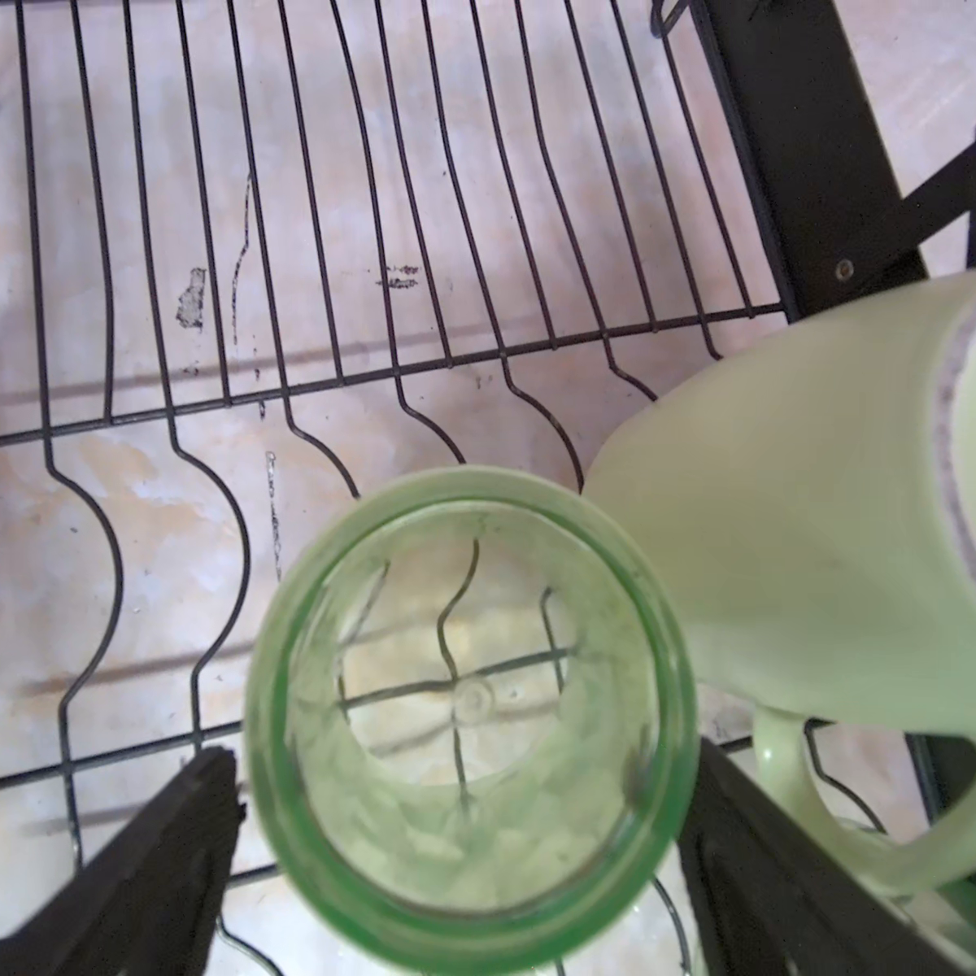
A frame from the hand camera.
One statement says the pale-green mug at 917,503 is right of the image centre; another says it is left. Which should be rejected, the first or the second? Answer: the second
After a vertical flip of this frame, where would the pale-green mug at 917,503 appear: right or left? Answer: right
